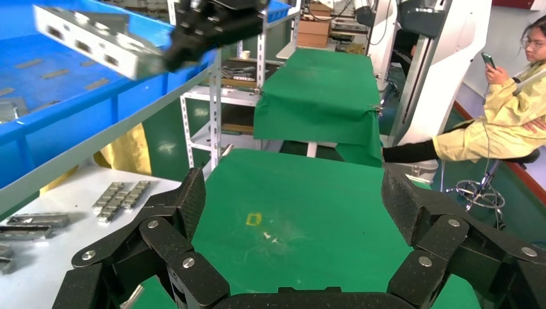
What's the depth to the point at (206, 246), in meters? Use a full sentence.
The distance from the camera to the point at (206, 246) comes out to 0.496 meters.

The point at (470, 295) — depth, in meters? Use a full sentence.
Looking through the camera, the point at (470, 295) is about 0.430 meters away.

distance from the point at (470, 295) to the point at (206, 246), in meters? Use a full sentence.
The Euclidean distance from the point at (470, 295) to the point at (206, 246) measures 0.433 meters.

